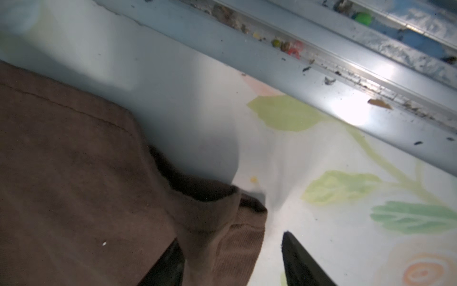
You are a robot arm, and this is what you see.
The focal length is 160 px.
[request] What's the spacing between the jaw tips and the fabric at (94, 213)? Reply in plain English.
[reply] It's 4.0 in.
